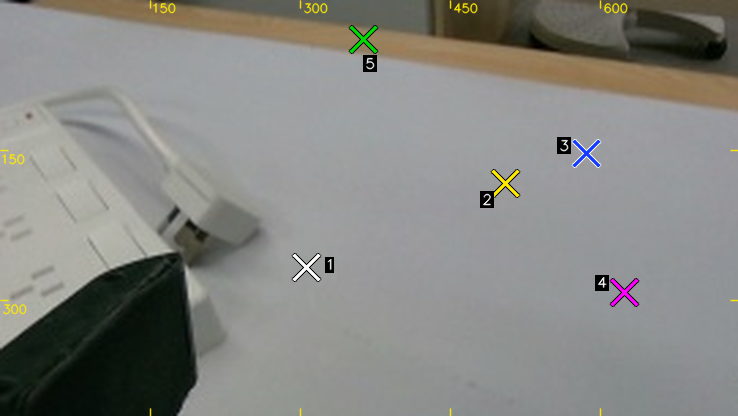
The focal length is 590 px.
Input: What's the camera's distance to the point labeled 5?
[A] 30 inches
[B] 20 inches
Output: [B] 20 inches
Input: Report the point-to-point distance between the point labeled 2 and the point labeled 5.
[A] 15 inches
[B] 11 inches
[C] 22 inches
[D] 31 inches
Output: [B] 11 inches
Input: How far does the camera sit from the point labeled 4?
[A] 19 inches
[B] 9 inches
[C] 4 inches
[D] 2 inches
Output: [B] 9 inches
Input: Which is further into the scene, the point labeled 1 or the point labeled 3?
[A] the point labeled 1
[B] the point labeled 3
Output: [B] the point labeled 3
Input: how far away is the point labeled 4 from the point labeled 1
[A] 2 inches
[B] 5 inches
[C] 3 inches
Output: [B] 5 inches
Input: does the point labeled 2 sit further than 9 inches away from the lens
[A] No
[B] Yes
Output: [B] Yes
